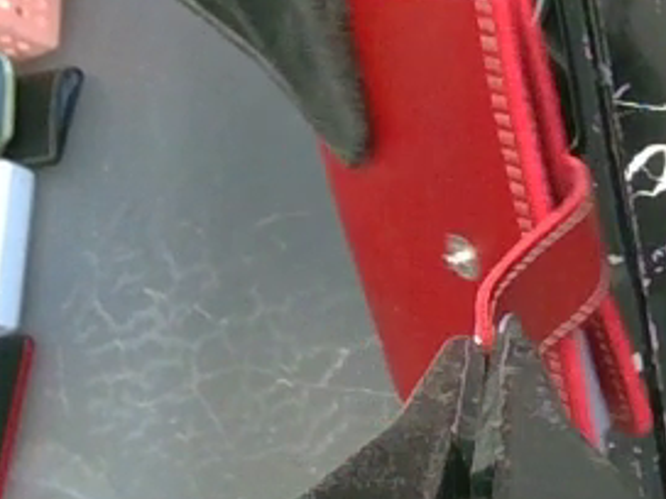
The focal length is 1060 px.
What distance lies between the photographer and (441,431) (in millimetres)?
106

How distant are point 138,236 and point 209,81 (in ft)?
0.368

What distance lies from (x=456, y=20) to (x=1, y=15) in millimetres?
717

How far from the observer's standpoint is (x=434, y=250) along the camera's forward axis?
0.656ft

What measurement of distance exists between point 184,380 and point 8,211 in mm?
215

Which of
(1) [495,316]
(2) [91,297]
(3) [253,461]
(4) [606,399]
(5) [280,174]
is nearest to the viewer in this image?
(1) [495,316]

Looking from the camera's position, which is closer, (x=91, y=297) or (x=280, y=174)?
(x=280, y=174)

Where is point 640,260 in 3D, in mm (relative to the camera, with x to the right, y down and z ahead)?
(148, 5, 494)

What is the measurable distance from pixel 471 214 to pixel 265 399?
44.1 centimetres

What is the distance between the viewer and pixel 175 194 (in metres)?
0.719

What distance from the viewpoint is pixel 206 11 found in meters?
0.214

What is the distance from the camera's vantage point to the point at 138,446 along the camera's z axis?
0.662 m

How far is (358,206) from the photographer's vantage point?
22.2cm

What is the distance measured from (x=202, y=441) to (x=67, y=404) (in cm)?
12.4

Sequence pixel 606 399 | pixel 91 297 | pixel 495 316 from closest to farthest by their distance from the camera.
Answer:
pixel 495 316, pixel 606 399, pixel 91 297

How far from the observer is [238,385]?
62.7cm

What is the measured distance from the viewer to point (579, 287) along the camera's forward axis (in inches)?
6.78

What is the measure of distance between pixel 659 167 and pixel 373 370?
0.185 m

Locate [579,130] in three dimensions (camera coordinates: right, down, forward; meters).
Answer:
(0.127, -0.061, 0.532)

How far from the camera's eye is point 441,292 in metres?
0.204

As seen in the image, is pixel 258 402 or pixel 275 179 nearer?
pixel 258 402

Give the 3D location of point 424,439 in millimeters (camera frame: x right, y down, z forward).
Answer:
(9, 18, 104)

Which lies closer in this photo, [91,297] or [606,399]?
[606,399]
